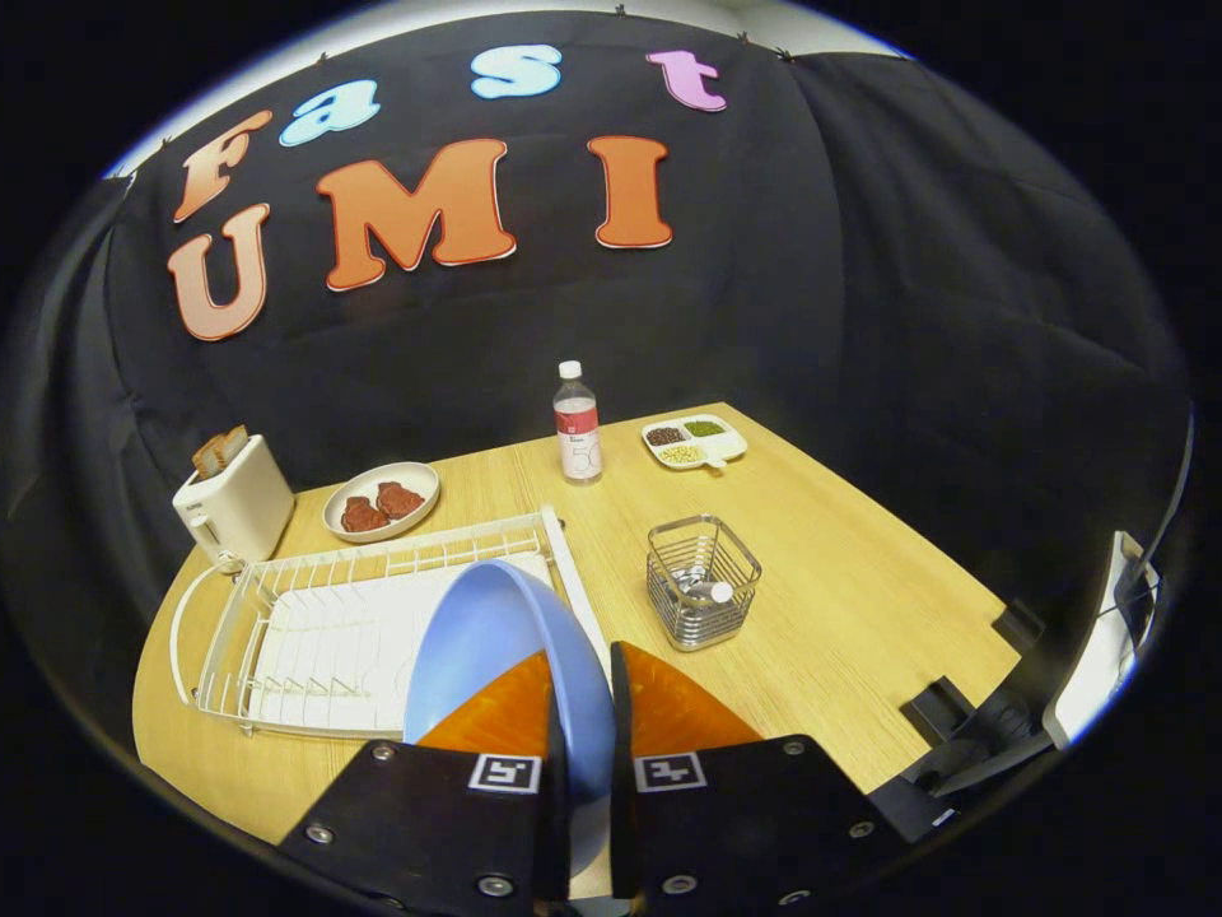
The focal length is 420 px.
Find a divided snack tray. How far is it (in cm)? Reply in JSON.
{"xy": [694, 442], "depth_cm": 64.5}
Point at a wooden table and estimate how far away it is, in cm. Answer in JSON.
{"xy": [854, 599], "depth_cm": 34.8}
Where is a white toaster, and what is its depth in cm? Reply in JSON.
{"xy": [233, 503], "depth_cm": 40.9}
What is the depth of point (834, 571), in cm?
38.8
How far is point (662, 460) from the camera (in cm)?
61.6
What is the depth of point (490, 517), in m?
0.55
